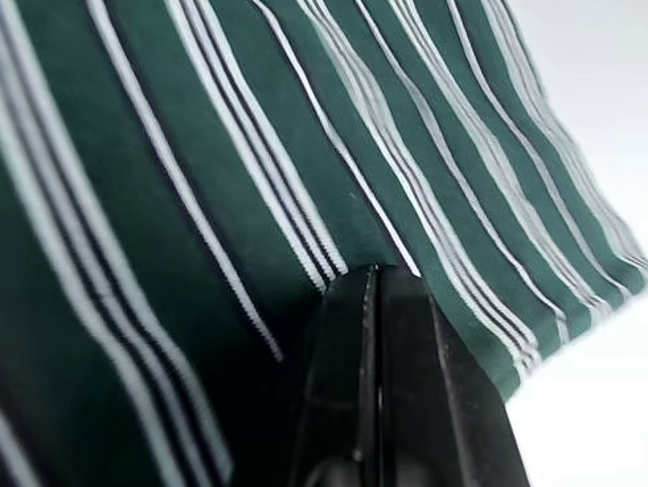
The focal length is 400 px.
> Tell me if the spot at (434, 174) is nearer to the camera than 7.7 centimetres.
No
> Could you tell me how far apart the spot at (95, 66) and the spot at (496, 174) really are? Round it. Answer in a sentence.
The distance separating the spot at (95, 66) and the spot at (496, 174) is roughly 12 centimetres.
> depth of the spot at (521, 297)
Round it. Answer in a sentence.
The spot at (521, 297) lies at roughly 12 centimetres from the camera.
